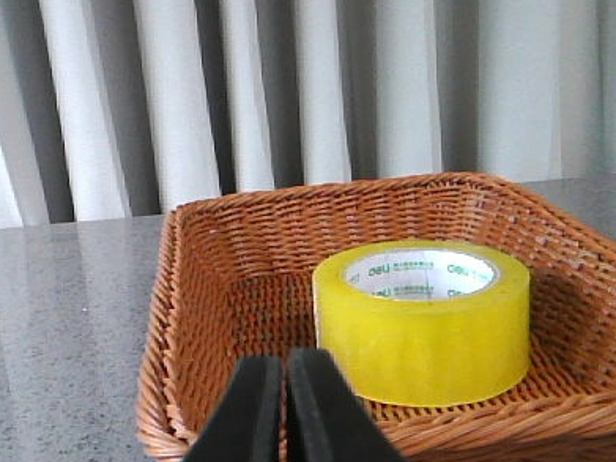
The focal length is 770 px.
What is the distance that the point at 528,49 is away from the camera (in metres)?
0.763

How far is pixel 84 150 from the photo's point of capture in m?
0.754

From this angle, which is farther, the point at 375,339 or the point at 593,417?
the point at 375,339

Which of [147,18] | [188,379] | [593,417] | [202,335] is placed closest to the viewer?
[593,417]

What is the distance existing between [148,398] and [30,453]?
134 mm

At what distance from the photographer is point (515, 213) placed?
50.9cm

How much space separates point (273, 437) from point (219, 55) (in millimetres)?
719

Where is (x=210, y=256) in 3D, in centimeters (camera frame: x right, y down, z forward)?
(-6.8, 1.8, 53.7)

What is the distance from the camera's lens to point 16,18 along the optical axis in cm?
73.1

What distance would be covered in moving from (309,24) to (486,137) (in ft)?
0.726

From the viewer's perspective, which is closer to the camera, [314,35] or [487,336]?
[487,336]

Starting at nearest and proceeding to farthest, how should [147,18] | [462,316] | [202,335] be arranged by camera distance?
1. [462,316]
2. [202,335]
3. [147,18]

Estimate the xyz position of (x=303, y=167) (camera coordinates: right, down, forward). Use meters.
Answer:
(-0.005, -0.067, 0.814)

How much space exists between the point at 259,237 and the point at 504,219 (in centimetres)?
17.2

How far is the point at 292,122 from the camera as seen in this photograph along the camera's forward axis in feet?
2.637

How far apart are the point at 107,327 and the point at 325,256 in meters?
0.159

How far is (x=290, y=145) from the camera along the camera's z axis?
2.654 feet

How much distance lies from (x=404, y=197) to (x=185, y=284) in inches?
8.20

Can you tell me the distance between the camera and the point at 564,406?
0.256 meters

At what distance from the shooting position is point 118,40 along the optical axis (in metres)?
0.751

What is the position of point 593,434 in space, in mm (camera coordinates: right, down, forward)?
(92, 65, 254)

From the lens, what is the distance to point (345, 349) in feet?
1.243
